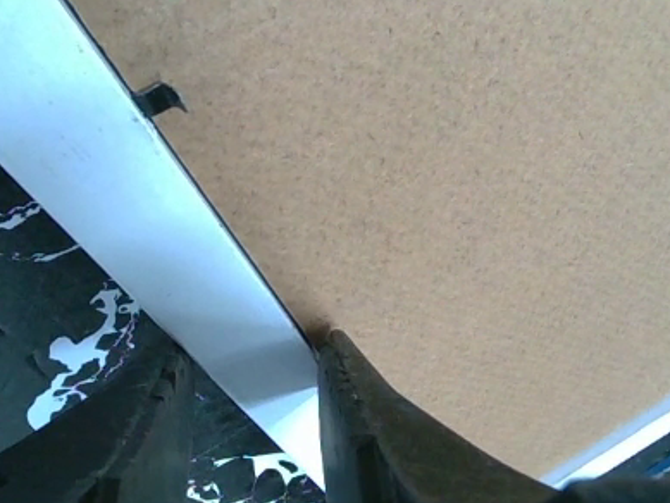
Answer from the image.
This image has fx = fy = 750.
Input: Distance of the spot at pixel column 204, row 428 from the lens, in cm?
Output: That's 18.8 cm.
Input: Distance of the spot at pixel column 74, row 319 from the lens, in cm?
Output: That's 14.3 cm.
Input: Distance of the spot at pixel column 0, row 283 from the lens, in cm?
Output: That's 13.0 cm.
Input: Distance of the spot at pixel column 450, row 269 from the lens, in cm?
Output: That's 17.2 cm.
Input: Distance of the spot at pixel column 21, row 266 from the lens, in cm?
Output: That's 12.9 cm.
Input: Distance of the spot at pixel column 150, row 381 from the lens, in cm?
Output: That's 10.8 cm.
